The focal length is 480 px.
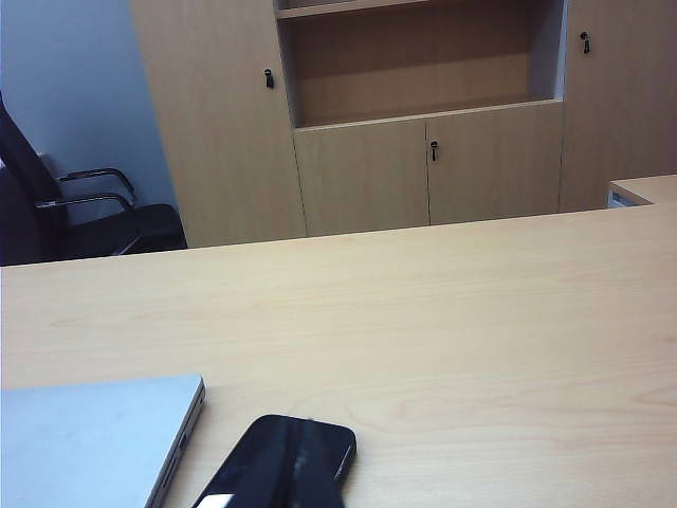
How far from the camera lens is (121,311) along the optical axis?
57.8 centimetres

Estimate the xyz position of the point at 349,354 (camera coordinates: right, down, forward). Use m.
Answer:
(0.005, 0.094, 0.444)

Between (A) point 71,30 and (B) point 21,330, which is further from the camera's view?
(A) point 71,30

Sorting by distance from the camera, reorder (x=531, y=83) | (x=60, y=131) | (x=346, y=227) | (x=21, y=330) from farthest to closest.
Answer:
(x=60, y=131) > (x=531, y=83) > (x=346, y=227) > (x=21, y=330)

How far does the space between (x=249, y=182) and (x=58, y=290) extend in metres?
1.316

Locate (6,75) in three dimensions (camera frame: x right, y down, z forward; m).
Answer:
(-1.568, -0.821, 2.229)

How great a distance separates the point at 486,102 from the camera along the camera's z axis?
2188 mm

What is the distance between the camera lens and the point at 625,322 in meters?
0.444

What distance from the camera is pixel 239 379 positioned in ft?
1.394

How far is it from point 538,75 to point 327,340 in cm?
197.5

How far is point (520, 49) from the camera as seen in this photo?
2.162 metres

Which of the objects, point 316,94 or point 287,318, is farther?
point 316,94

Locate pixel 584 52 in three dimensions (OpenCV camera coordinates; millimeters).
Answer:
(867, -723, 1746)

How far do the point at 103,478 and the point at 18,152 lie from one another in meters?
1.972

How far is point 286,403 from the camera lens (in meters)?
0.387

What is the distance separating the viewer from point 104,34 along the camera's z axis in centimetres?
216.4

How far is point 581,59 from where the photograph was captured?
1.755 m

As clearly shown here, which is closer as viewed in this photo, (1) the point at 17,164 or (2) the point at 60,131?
(1) the point at 17,164

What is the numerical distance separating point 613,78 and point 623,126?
0.187m

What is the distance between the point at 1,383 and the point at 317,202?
5.117 ft

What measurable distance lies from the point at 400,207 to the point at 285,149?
51.9 cm

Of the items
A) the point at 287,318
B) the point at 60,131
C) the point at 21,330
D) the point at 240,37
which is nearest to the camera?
the point at 287,318

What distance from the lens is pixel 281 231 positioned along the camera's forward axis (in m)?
2.017
